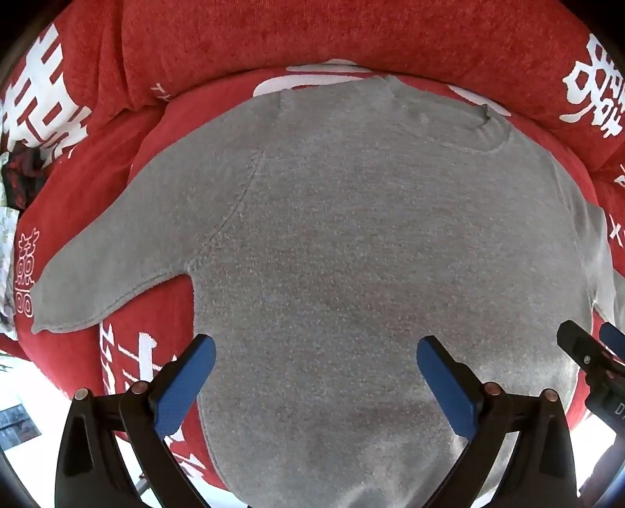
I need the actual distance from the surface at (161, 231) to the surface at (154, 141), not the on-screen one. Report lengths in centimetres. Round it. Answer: 15
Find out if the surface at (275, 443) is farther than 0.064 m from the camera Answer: yes
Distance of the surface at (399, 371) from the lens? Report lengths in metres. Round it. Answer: 0.15
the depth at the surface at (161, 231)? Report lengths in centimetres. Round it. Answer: 18
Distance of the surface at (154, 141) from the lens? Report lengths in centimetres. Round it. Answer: 23
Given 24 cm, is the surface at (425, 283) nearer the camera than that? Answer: yes
